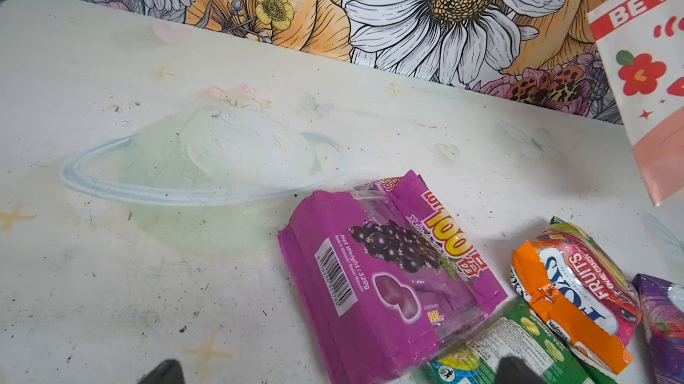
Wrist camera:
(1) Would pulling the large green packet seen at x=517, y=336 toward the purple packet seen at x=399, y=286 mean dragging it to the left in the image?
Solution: yes
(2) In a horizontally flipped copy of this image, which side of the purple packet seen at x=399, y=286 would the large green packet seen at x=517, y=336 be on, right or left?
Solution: left
